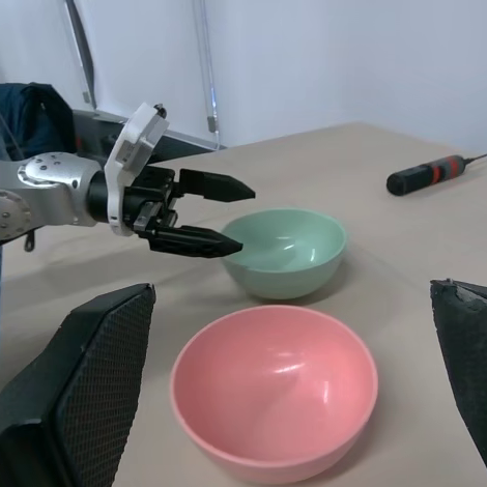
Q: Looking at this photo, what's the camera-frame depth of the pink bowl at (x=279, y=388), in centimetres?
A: 30.3
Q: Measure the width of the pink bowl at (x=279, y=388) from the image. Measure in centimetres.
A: 12.3
